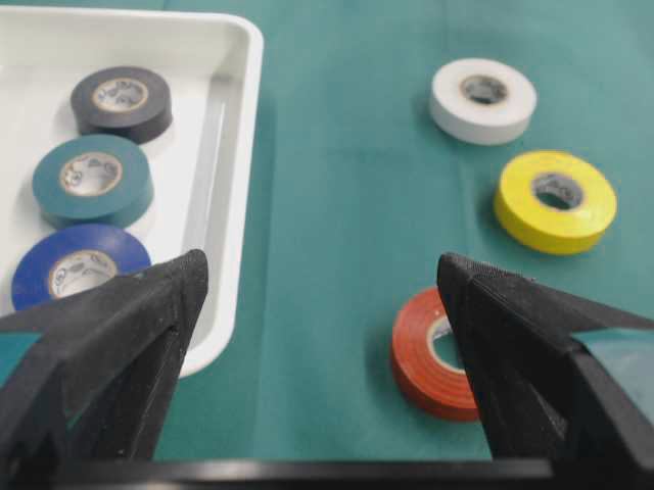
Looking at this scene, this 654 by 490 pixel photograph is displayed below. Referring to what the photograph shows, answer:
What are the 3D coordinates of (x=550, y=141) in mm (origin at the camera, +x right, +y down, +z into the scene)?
(170, -72, 472)

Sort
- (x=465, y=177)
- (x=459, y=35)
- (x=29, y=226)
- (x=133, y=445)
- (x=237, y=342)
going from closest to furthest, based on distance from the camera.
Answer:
(x=133, y=445), (x=237, y=342), (x=29, y=226), (x=465, y=177), (x=459, y=35)

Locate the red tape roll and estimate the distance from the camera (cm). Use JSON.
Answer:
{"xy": [429, 358], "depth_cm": 34.0}

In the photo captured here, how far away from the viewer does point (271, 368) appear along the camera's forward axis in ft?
1.152

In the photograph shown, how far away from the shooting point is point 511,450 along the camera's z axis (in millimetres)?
124

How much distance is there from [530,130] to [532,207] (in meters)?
0.096

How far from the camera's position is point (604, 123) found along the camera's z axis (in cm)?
48.7

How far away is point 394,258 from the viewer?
40.1 centimetres

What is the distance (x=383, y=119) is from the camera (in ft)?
1.565

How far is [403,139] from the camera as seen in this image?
0.466 metres

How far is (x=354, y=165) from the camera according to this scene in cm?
44.7

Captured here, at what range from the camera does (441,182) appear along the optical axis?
17.38 inches

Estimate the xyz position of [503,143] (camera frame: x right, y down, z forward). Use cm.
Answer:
(13.4, -7.0, 46.7)

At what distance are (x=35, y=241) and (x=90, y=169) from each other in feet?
0.193

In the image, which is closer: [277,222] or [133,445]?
[133,445]

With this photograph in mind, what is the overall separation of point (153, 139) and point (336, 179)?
129 mm

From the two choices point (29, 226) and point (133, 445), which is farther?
point (29, 226)

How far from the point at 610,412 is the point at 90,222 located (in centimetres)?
34.5
